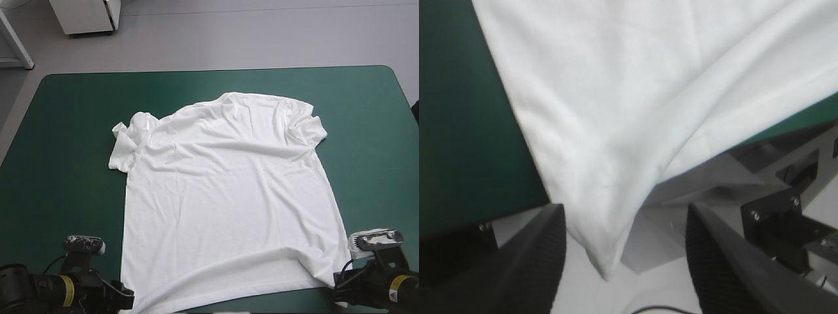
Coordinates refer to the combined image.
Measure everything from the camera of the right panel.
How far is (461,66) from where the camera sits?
0.565 ft

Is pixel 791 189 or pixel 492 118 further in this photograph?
pixel 791 189

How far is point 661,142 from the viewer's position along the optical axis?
0.684 feet

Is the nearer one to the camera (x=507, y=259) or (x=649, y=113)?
(x=507, y=259)

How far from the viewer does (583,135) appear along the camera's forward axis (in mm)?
201

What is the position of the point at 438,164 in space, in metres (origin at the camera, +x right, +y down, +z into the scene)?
(-0.102, 0.013, 0.178)

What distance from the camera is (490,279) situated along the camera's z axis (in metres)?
0.07

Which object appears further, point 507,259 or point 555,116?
point 555,116

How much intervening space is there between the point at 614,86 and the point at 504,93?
0.212 ft

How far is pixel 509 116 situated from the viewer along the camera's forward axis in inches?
7.30

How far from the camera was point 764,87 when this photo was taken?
241mm

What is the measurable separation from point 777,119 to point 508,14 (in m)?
0.19

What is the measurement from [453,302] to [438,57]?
0.14m

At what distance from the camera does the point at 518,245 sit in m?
0.09

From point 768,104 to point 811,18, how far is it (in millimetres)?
72

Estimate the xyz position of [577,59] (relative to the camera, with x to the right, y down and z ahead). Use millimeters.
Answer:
(-29, -49, 193)

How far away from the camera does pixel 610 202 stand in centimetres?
19.7

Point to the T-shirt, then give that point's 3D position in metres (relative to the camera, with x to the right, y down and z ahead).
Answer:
(616,131), at (-0.006, -0.006, 0.208)
